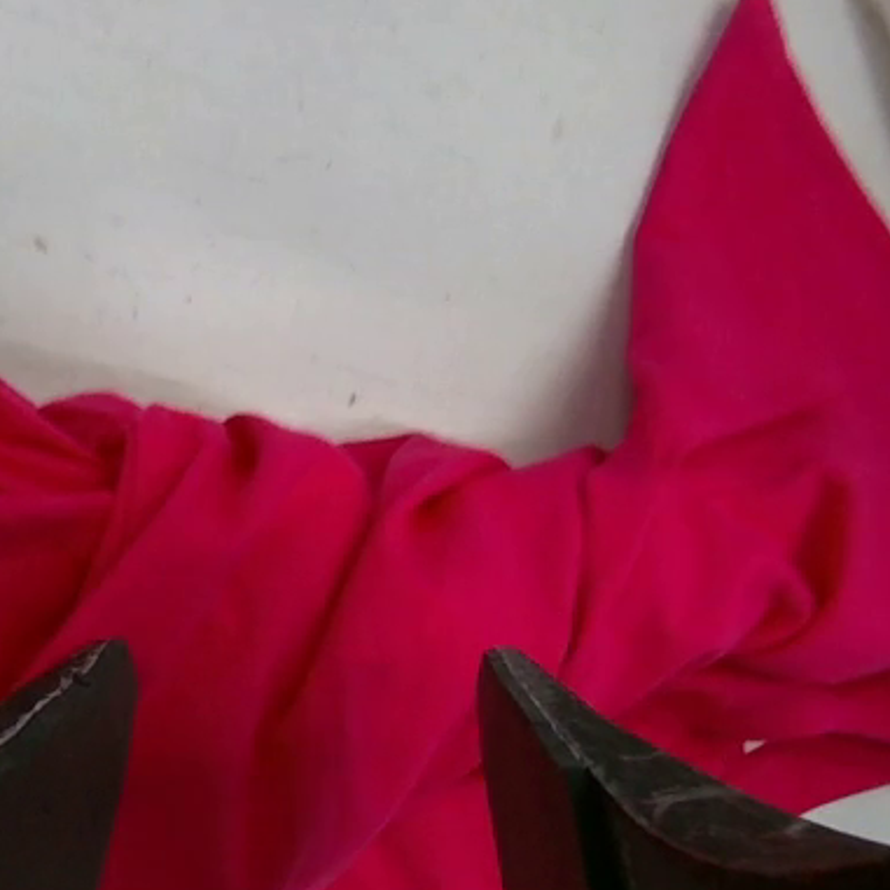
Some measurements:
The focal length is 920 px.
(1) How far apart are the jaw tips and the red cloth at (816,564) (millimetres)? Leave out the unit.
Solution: 191
